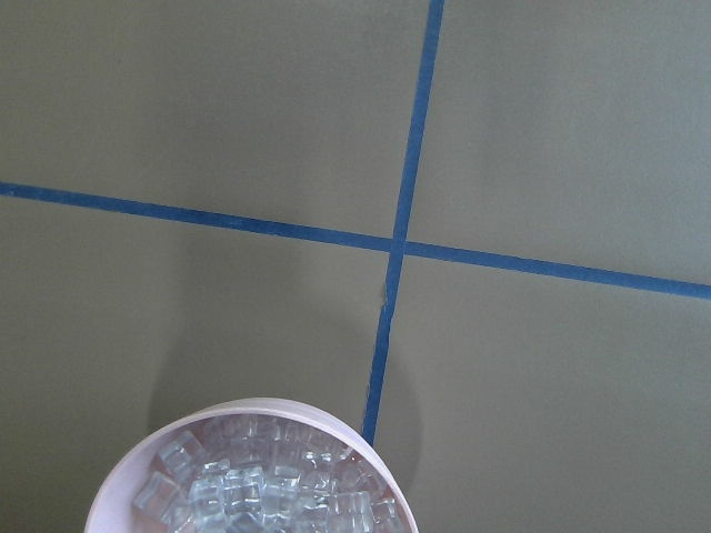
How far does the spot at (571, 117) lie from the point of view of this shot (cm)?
36.4
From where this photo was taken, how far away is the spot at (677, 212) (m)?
0.368
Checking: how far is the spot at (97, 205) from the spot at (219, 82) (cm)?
12.8
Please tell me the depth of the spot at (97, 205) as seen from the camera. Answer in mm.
380
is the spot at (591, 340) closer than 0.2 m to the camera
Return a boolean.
False
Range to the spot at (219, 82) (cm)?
36.9
